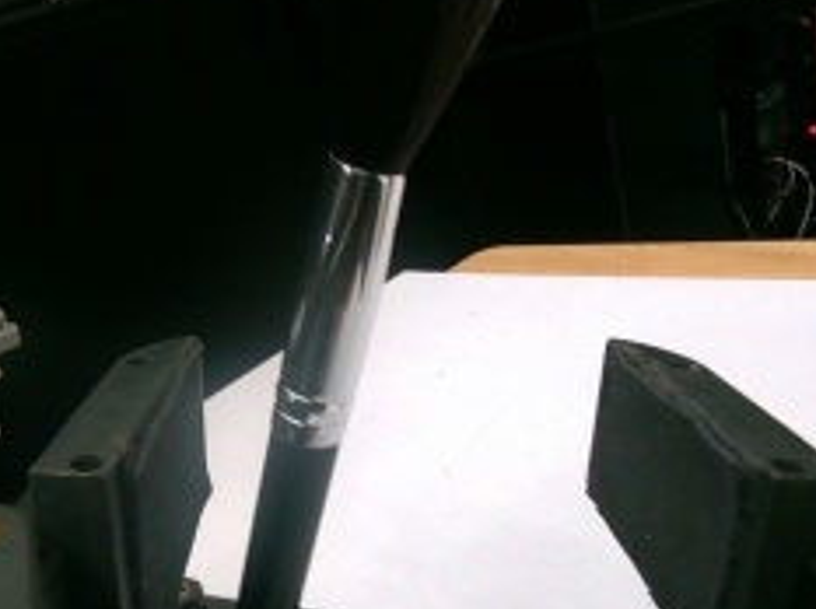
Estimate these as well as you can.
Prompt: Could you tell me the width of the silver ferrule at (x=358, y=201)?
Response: Around 0.4 inches, I'd say.

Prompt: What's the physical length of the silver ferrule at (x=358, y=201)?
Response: Approximately 1.8 inches.

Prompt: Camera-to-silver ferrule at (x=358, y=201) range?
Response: The silver ferrule at (x=358, y=201) sits about 4.3 inches away.

